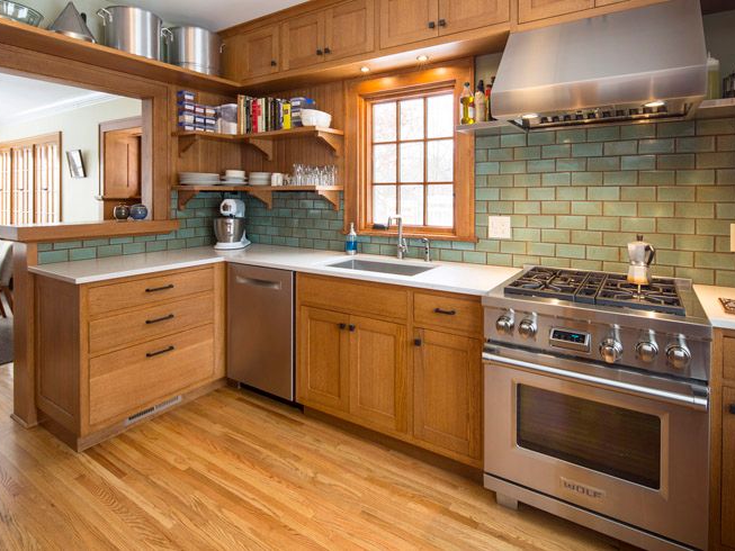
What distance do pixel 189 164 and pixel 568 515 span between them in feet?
10.4

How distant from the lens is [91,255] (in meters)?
2.93

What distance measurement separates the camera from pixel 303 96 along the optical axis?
3.36 metres

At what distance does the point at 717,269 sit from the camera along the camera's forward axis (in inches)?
82.7

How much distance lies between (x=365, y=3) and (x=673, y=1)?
1.54 metres

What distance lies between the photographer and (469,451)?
2.16 m

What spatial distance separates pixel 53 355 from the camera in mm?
2529

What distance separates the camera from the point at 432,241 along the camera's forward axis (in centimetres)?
289

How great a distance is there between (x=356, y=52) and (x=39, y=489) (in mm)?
2729

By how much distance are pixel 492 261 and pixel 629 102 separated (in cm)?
111

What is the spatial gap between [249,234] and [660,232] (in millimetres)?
2863

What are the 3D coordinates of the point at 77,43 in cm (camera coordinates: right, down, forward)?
(-152, -122, 246)

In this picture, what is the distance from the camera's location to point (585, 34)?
1.99 meters

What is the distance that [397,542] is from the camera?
5.97ft

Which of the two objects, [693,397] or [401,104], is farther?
[401,104]

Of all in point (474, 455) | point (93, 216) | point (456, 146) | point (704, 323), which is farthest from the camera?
point (93, 216)

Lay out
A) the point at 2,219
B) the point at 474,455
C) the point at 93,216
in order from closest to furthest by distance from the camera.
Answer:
the point at 474,455
the point at 93,216
the point at 2,219

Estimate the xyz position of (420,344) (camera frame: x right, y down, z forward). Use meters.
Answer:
(0.26, 0.33, 2.28)

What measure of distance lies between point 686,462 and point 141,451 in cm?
242

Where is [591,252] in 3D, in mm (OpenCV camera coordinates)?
(1128, -116, 2377)

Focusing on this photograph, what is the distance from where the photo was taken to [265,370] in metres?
2.93

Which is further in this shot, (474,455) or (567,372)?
(474,455)

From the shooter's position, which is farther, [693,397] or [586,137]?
[586,137]
